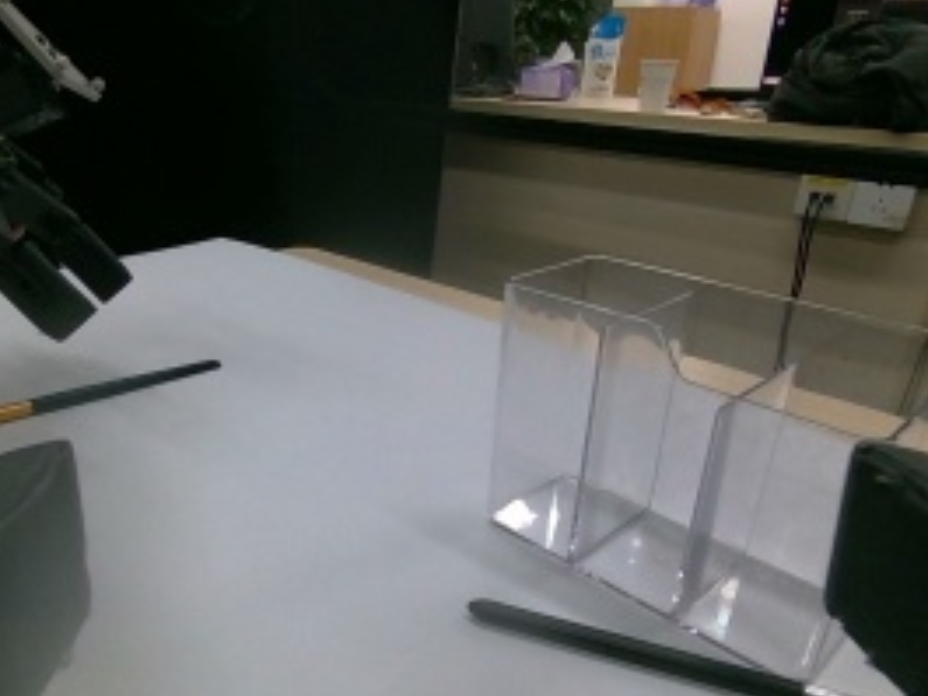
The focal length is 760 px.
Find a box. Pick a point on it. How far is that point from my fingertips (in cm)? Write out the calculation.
Where the fingertips would meet: at (444, 458), depth ≈ 11.2 cm
Box: at (698, 389), depth ≈ 22.3 cm
Forward = object depth - fingertip depth = 22.3 - 11.2 = 11.1 cm
Right of the fingertips ≈ 8.3 cm
Down from the fingertips ≈ -1.4 cm
Straight-line distance = √(forward² + right² + down²) = √(11.1² + 8.3² + (-1.4)²) = 13.9 cm
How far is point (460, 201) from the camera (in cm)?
186.8
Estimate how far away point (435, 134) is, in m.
1.44
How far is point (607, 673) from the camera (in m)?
0.23
